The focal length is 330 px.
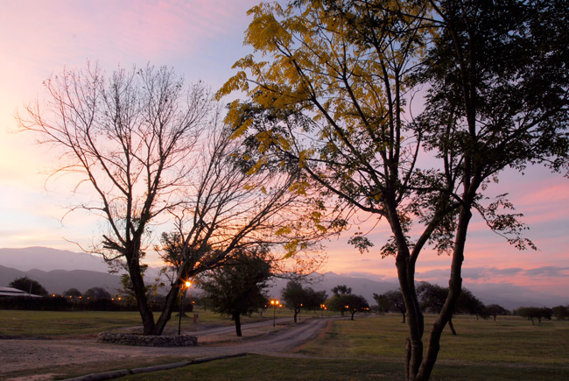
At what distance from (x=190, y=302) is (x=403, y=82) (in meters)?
64.8

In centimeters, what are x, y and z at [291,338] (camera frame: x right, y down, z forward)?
(57, 1288, 2911)

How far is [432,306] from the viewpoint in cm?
4853

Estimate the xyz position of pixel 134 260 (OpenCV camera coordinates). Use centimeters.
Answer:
(-812, 379, 1808)

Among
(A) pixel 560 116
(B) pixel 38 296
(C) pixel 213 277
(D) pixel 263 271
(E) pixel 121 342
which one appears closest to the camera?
(A) pixel 560 116

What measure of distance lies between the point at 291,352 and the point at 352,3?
1773 cm

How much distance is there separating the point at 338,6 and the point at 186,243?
13878mm

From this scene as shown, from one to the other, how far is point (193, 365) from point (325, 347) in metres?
16.4

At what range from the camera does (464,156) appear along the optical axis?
700 cm

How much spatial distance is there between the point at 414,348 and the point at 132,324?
31536mm

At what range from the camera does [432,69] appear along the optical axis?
8086mm

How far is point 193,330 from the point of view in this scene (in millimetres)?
30797

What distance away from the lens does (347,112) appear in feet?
30.1

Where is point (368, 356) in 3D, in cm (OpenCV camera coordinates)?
(469, 923, 1856)

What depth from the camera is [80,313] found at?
43.2 metres

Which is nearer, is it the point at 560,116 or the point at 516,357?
the point at 560,116

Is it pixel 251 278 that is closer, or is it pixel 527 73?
pixel 527 73

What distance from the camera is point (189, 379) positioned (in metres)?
8.20

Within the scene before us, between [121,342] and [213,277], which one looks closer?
[121,342]

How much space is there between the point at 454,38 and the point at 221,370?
34.1ft

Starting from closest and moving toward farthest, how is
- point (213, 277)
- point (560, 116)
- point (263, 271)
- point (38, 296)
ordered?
point (560, 116) → point (263, 271) → point (213, 277) → point (38, 296)

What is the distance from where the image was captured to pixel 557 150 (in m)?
6.76

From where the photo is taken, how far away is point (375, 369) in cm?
1157
